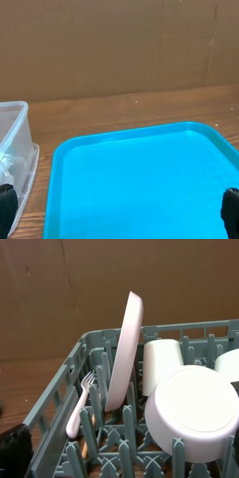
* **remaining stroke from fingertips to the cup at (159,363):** 217 millimeters
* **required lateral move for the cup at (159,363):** Right
